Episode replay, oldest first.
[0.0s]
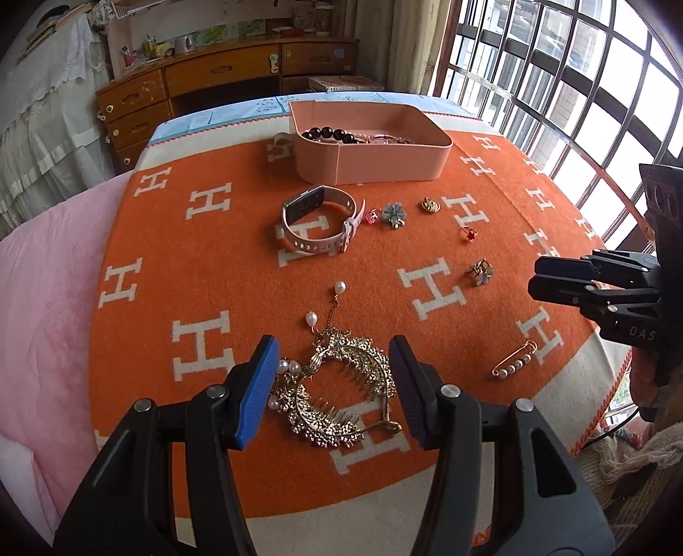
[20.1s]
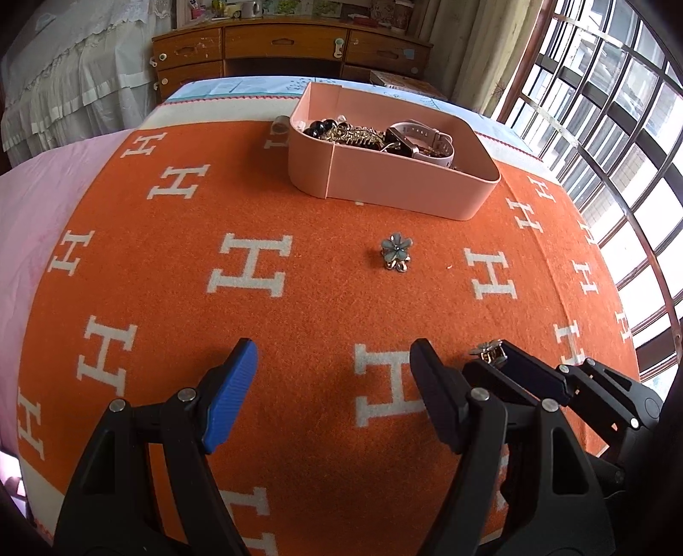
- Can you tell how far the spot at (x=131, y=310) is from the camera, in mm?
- 125 mm
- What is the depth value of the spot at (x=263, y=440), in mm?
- 104 mm
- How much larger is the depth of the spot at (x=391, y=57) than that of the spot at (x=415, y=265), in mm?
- 620 mm
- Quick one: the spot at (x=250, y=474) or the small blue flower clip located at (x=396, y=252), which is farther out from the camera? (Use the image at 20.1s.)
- The small blue flower clip located at (x=396, y=252)
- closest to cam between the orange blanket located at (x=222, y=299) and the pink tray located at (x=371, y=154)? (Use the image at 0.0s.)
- The orange blanket
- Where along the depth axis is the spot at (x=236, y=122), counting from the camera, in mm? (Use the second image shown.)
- 248 mm
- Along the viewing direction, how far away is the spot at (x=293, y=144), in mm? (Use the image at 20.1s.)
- 170 mm
